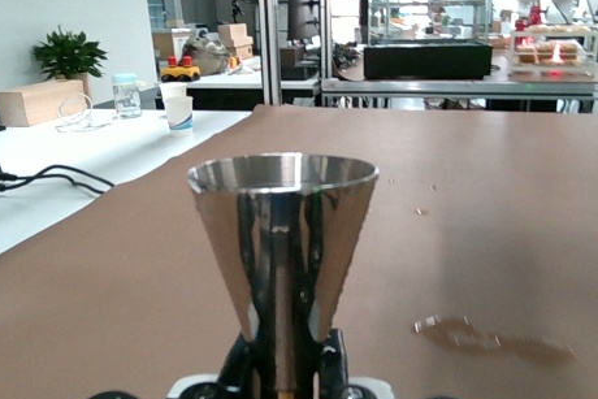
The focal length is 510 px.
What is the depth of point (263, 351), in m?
0.128
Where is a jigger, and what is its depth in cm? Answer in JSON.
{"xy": [284, 243], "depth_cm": 10.9}
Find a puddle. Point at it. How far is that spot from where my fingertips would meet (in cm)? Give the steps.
Where the fingertips would meet: at (289, 375), depth ≈ 16.4 cm
Puddle: at (494, 338), depth ≈ 40.9 cm
Ahead = object depth - fingertip depth = 40.9 - 16.4 = 24.5 cm
Right of the fingertips ≈ 15.1 cm
Down from the fingertips ≈ 6.3 cm
Straight-line distance = sqrt(ahead^2 + right^2 + down^2) = sqrt(24.5^2 + 15.1^2 + 6.3^2) = 29.5 cm
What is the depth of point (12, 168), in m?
0.944
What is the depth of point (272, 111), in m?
1.359
